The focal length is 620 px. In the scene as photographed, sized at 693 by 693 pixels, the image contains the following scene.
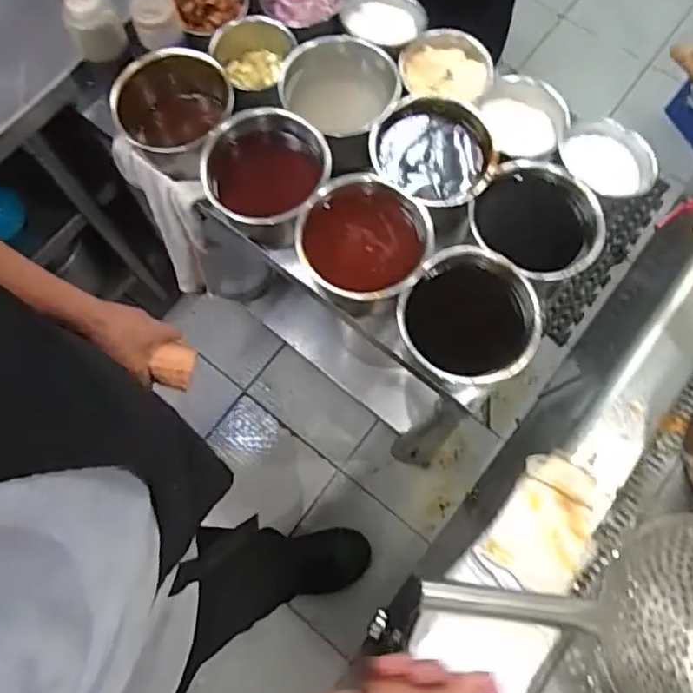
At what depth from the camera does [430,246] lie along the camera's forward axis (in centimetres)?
72.9

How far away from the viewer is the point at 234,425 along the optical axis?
1.578m

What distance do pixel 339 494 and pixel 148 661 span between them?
0.961 meters

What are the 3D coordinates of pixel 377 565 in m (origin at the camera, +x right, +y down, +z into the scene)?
(0.067, 0.493, 1.458)

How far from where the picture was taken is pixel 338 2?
858 mm

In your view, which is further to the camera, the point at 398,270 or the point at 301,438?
the point at 301,438

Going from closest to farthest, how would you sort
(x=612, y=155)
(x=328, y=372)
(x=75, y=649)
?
(x=75, y=649) < (x=612, y=155) < (x=328, y=372)

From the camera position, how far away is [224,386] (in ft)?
5.223

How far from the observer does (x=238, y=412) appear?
1584 millimetres

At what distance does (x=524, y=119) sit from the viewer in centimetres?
81.8

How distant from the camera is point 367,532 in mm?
1497

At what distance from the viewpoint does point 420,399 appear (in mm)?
1328

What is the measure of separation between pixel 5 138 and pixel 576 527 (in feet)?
2.918

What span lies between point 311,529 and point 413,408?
420mm

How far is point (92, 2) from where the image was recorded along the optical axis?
70.5 centimetres

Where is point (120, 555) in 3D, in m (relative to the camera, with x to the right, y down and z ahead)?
(-0.133, 0.121, 0.370)

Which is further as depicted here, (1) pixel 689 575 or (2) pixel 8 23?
(2) pixel 8 23

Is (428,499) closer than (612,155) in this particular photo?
No

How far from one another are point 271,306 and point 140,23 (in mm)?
684

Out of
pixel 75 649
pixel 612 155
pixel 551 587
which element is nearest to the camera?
pixel 75 649

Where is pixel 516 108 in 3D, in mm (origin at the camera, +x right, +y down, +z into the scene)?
(231, -327, 824)

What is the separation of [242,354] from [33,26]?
91.6 cm

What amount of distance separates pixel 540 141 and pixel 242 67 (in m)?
0.449
